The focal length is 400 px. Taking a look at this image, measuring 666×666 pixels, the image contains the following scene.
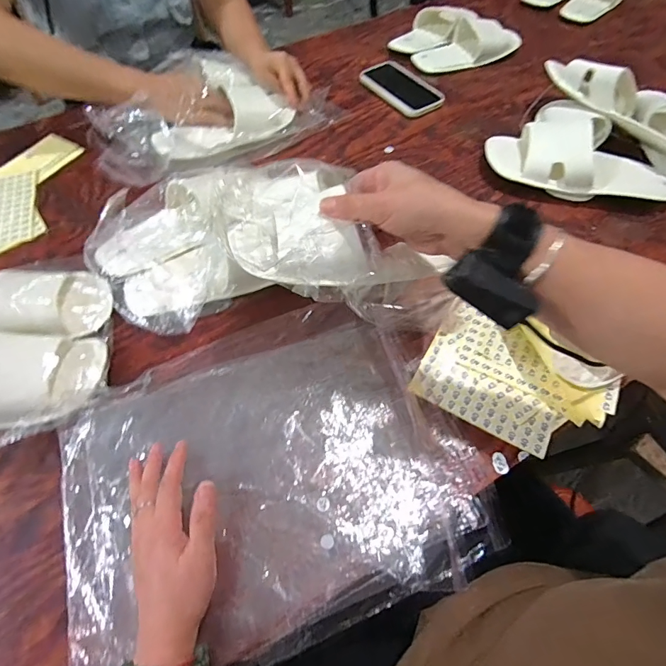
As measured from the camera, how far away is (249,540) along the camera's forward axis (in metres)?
0.383

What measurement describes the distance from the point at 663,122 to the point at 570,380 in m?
0.576

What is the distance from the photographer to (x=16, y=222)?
605 mm

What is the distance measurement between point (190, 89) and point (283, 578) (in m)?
0.724

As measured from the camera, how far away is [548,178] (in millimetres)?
594

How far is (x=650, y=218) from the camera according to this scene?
0.601m

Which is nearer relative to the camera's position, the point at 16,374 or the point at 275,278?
the point at 275,278

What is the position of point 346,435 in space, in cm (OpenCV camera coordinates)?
(1.4, 11.0, 42.8)

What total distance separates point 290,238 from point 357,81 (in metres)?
0.605

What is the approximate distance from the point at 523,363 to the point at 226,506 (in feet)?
1.211

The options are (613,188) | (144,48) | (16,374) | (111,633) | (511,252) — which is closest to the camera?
(511,252)

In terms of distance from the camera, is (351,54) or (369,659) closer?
(369,659)

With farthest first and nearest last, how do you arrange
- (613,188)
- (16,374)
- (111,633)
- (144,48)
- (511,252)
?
(144,48) > (613,188) > (16,374) > (111,633) > (511,252)

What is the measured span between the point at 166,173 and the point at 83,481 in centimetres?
40.3

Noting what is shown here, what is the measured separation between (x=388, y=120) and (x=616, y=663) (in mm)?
754

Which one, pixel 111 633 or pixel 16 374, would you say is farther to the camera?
pixel 16 374

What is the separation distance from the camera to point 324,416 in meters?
0.441

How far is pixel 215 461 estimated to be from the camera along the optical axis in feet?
1.380

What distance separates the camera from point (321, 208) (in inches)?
14.15

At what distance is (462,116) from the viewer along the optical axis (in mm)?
719

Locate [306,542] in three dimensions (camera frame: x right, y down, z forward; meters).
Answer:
(-0.025, 0.200, 0.380)

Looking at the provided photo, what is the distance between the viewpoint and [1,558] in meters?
0.380

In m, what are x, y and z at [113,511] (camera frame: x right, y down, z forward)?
(-0.218, 0.177, 0.395)
